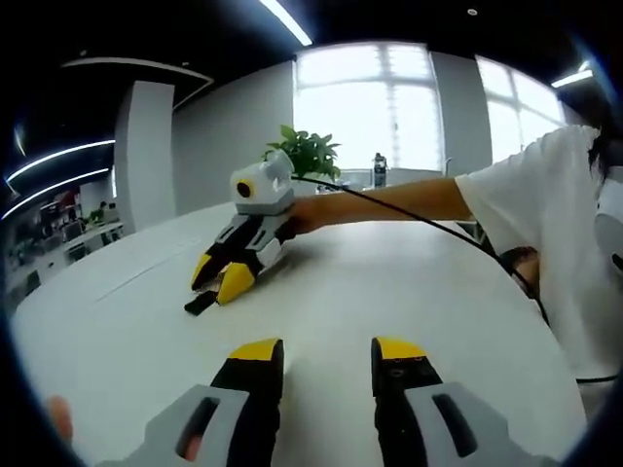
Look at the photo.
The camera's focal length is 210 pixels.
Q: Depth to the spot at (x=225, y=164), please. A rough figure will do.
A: 8 feet
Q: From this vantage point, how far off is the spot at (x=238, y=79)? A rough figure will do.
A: 6 feet
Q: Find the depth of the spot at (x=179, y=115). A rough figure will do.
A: 7 feet
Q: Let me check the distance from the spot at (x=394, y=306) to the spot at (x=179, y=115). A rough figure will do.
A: 13 feet
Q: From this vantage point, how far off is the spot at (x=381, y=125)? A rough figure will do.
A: 6 feet
